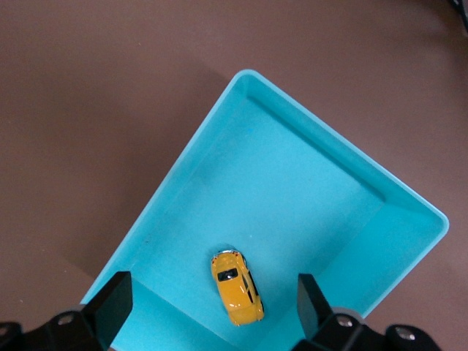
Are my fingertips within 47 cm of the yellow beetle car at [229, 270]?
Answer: yes
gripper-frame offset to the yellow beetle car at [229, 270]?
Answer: 0.5 cm to the right, 8.2 cm down, 18.7 cm forward
